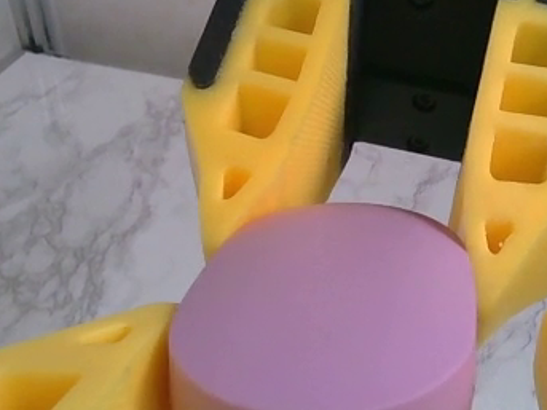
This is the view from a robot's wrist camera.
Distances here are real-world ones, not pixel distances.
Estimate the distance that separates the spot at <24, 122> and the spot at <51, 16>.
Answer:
The vector from the spot at <24, 122> to the spot at <51, 16> has a length of 8.6 in.
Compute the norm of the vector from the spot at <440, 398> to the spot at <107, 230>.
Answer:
Measured in 3D, the distance from the spot at <440, 398> to the spot at <107, 230> is 21.8 in.
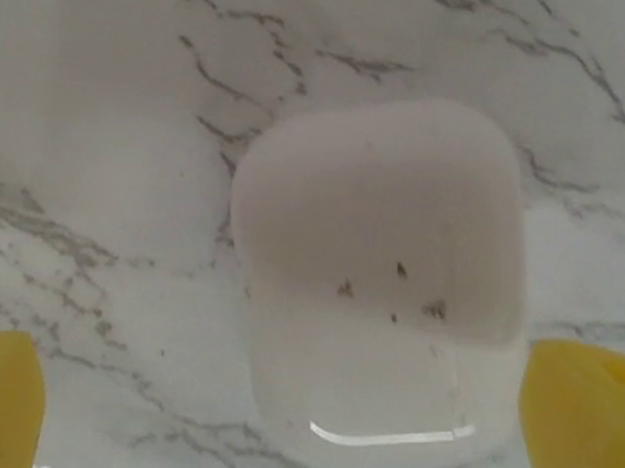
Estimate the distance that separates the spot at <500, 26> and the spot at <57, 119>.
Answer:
The vector from the spot at <500, 26> to the spot at <57, 119> has a length of 3.0 in.
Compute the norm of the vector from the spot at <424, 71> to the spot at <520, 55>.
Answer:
Measured in 3D, the distance from the spot at <424, 71> to the spot at <520, 55> is 0.7 in.
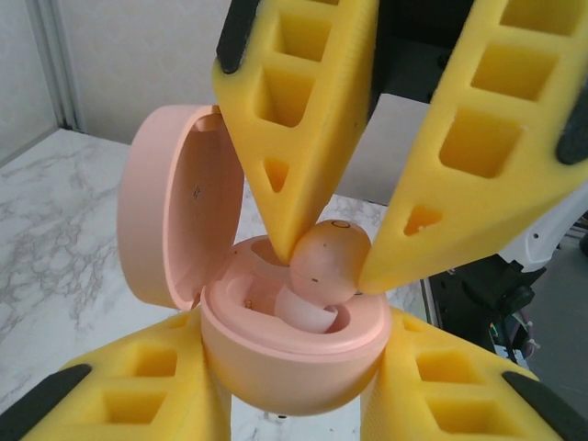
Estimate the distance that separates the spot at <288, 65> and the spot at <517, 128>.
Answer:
The vector from the spot at <288, 65> to the spot at <517, 128> has a length of 1.6 in.
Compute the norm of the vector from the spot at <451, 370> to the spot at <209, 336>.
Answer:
Measured in 3D, the distance from the spot at <451, 370> to the spot at <209, 336> is 1.7 in.
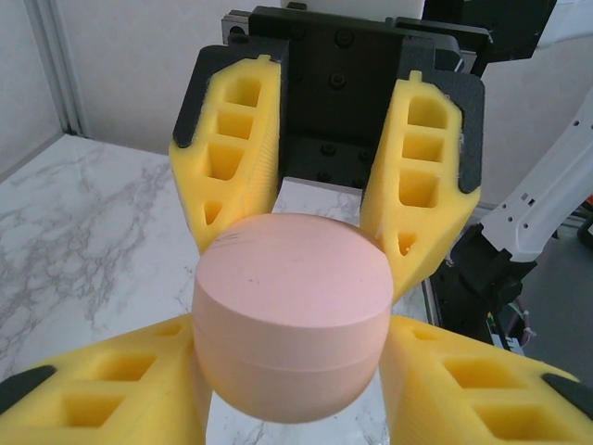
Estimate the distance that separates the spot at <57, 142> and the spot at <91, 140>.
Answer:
The vector from the spot at <57, 142> to the spot at <91, 140> has a length of 2.3 in.
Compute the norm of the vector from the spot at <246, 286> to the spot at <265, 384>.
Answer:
Measured in 3D, the distance from the spot at <246, 286> to the spot at <265, 384> is 0.7 in.
